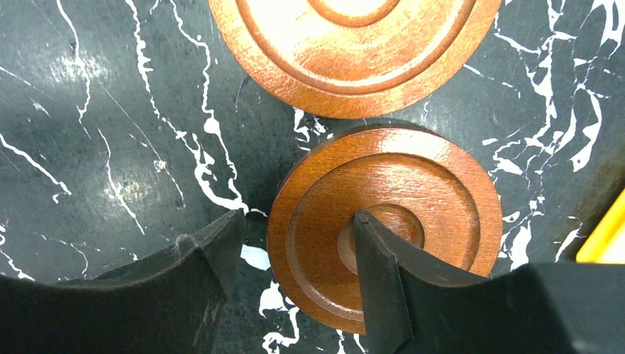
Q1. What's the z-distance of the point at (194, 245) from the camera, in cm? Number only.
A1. 9.9

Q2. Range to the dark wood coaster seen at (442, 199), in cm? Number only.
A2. 14.3

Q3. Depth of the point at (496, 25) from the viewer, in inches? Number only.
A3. 5.0

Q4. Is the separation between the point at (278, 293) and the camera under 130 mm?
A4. no

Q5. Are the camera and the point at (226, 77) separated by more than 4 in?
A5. yes

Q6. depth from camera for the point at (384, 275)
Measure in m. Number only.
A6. 0.089

